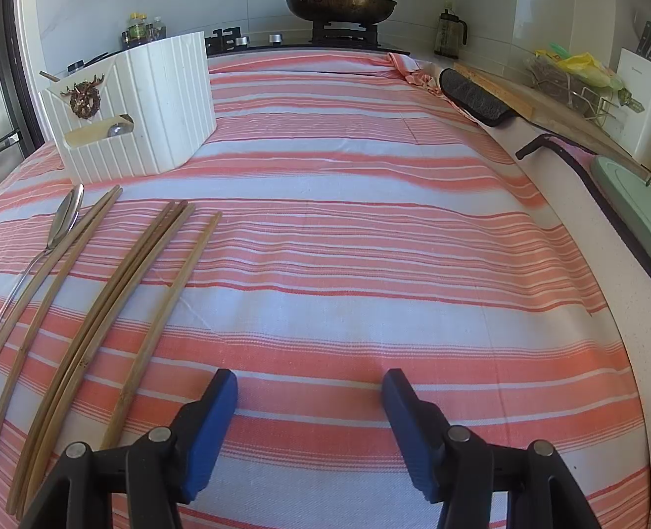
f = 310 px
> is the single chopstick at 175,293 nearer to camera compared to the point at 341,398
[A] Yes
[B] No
B
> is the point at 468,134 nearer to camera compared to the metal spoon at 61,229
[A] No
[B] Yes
A
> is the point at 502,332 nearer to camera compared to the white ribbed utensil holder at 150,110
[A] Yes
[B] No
A
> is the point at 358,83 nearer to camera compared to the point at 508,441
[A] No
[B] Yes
A
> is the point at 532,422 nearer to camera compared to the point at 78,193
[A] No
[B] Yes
B
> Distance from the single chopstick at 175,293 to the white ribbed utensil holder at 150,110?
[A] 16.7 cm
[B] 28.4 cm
A
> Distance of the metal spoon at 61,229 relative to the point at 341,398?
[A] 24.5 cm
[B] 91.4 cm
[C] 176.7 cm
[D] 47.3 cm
A
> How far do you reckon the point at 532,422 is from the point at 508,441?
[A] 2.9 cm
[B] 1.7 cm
B
